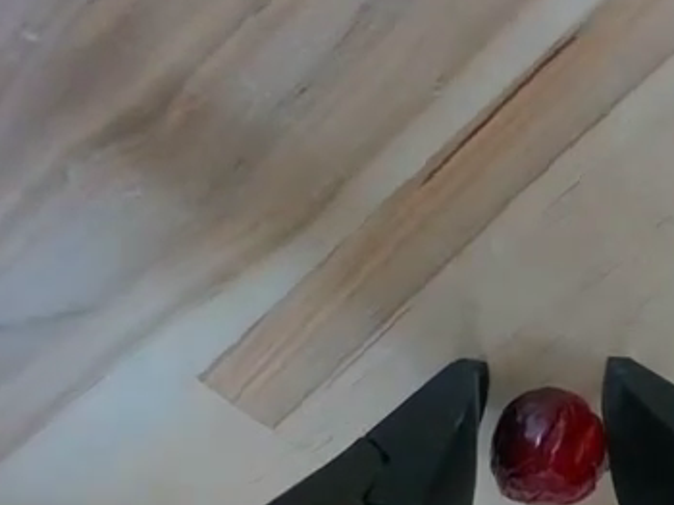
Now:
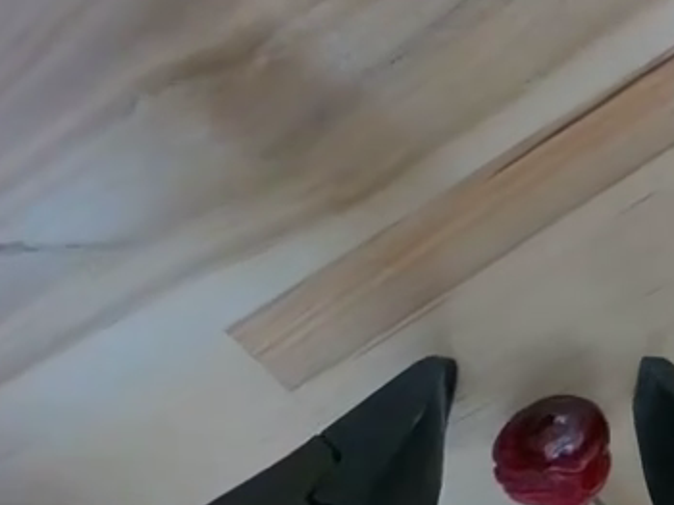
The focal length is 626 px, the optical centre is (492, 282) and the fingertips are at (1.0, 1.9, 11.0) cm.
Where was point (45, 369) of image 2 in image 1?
[34, 443]
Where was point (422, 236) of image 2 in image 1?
[367, 254]
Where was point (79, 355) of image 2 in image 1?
[64, 424]
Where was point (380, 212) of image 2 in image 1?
[321, 239]
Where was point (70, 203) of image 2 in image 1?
[29, 279]
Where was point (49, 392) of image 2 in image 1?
[41, 467]
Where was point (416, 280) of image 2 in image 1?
[370, 300]
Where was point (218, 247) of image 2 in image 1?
[176, 297]
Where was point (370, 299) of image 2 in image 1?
[330, 325]
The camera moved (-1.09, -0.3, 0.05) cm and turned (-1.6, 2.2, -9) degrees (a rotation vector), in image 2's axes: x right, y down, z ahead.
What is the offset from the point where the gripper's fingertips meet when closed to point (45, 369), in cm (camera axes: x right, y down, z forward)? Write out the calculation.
Match in image 1: (34, 443)
Lens distortion: small
Corrected for the turn = (34, 443) rotated by (1.6, -2.2, 9) degrees = (-20, 352)
Parallax in x = -20 - 45 = -65 px
Pixels from centre = -20 - 492 = -512 px
Depth = (focal length * move right - pixels from centre * move ahead) / parallax = (626 * (-1.09) - (-512) * 0.05) / (-65) = (-682.34 - (-25.6)) / (-65) = -656.74 / (-65) = 10.1 cm
Right of the camera = (x - centre x) * depth / focal length = (45 - 492) * 10.1 / 626 = -7.2 cm
Down from the camera = (y - centre y) * depth / focal length = (369 - 282) * 10.1 / 626 = 1.4 cm
Offset = (right, down, depth) - fingertips = (-7.2, 1.4, 10.1) - (1.0, 1.9, 11.0) = (-8.2, -0.5, -0.9) cm
Would the fingertips close on that exact spot? no
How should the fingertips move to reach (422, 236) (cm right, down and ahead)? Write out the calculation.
Match in image 1: (367, 254)
Lens distortion: small
Corrected for the turn = (367, 254) rotated by (1.6, -2.2, 9) degrees = (349, 215)
Parallax in x = 349 - 422 = -73 px
Pixels from centre = 349 - 492 = -143 px
Depth = (focal length * move right - pixels from centre * move ahead) / parallax = (626 * (-1.09) - (-143) * 0.05) / (-73) = (-682.34 - (-7.15)) / (-73) = -675.19 / (-73) = 9.2 cm
Right of the camera = (x - centre x) * depth / focal length = (422 - 492) * 9.2 / 626 = -1.0 cm
Down from the camera = (y - centre y) * depth / focal length = (236 - 282) * 9.2 / 626 = -0.7 cm
Offset = (right, down, depth) - fingertips = (-1.0, -0.7, 9.2) - (1.0, 1.9, 11.0) = (-2.0, -2.6, -1.8) cm
Would the fingertips close on that exact spot? no
